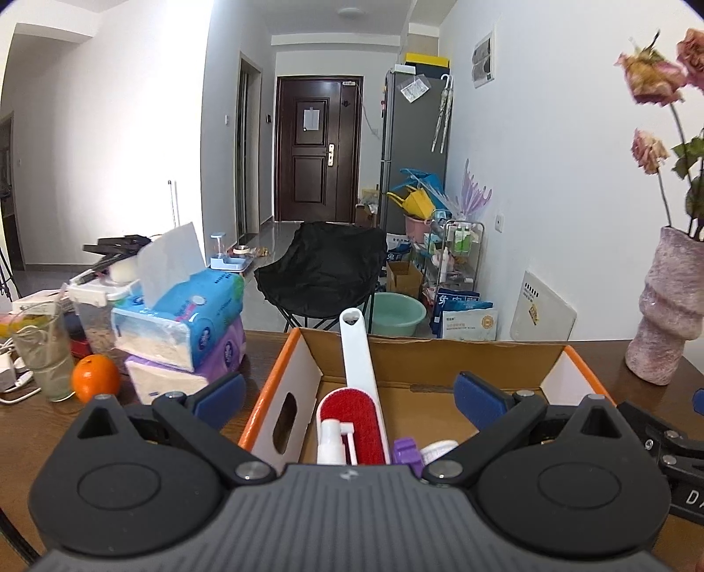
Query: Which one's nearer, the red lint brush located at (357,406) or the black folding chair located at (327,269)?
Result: The red lint brush.
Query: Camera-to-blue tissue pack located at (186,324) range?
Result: 26.6 centimeters.
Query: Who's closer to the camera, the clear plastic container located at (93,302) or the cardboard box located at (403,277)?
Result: The clear plastic container.
